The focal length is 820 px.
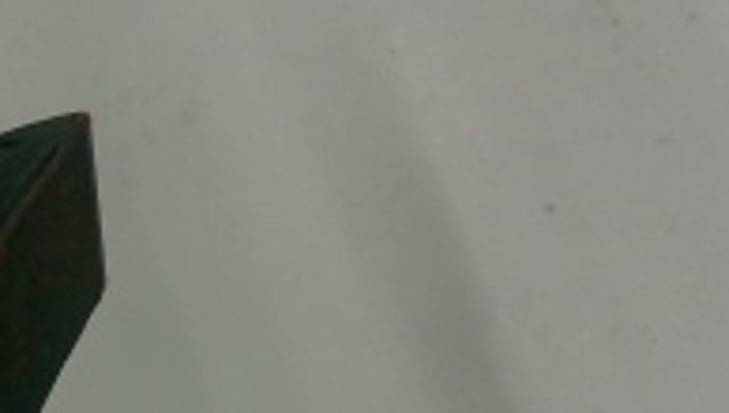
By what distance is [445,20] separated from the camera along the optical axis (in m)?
0.219

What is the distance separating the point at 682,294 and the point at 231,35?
13.8 cm

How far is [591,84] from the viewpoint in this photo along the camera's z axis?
0.218 m

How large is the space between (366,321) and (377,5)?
0.085m

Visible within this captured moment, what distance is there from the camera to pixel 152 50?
22.1 centimetres

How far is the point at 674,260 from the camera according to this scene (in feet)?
0.711

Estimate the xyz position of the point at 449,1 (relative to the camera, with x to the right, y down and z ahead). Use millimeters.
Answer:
(23, -56, 219)

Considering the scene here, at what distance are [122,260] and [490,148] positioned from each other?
10.3cm

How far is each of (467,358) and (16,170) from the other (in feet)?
0.509

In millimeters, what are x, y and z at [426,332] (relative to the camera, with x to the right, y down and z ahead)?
(16, 32, 218)

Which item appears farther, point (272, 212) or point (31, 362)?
point (272, 212)

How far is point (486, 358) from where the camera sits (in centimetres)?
21.8

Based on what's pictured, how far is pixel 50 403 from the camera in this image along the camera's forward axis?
0.725 ft

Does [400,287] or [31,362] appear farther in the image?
[400,287]

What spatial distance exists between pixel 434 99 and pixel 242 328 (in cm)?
7.9

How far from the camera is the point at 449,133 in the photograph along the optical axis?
21.9cm

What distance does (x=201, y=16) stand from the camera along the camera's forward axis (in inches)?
8.69

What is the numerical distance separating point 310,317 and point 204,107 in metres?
0.063

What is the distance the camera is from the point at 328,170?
0.219 meters

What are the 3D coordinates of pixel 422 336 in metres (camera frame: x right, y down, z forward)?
(0.015, 0.033, 0.218)

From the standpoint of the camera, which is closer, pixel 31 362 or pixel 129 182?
pixel 31 362
